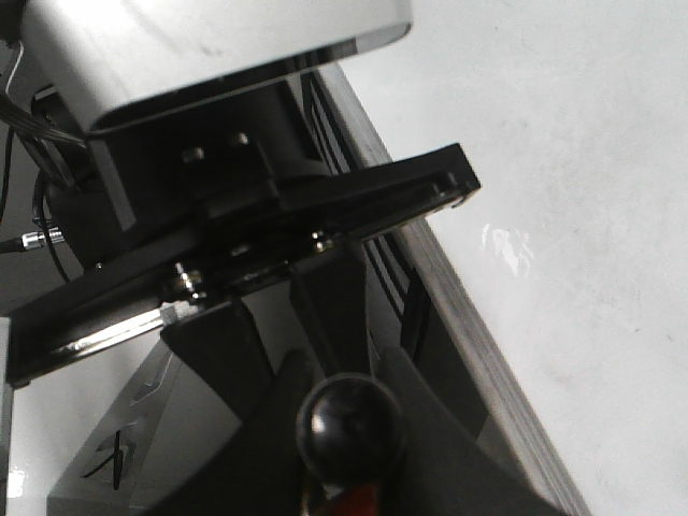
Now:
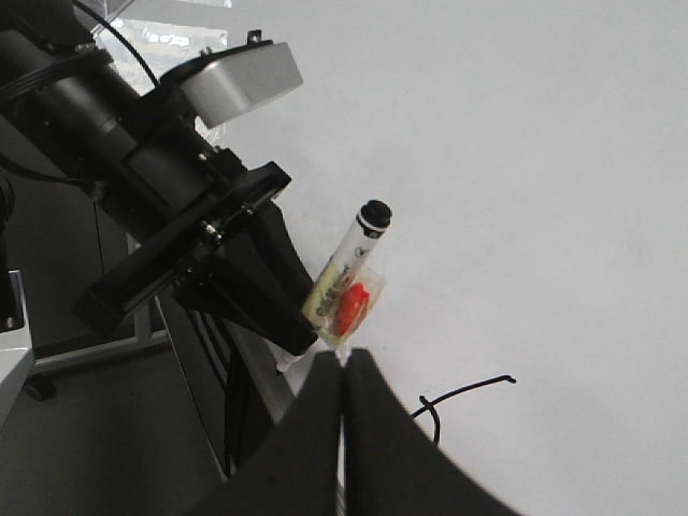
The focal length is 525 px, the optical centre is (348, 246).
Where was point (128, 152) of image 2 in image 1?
moved
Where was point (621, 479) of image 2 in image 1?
out of view
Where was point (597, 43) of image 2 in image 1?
out of view
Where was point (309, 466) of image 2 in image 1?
on the gripper
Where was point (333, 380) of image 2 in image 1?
on the gripper
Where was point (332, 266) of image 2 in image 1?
moved
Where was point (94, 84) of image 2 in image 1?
moved
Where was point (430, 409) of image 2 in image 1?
out of view
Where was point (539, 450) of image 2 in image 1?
out of view
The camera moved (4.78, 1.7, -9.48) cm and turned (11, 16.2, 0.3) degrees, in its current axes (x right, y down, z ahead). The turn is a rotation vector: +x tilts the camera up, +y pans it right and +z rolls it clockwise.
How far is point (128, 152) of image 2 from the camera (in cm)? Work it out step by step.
Same point in image 1: it moved, so can't triangulate
Estimated depth ≈ 26.5 cm
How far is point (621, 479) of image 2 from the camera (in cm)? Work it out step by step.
Same point in image 1: out of view, so can't triangulate
Estimated depth ≈ 25.6 cm
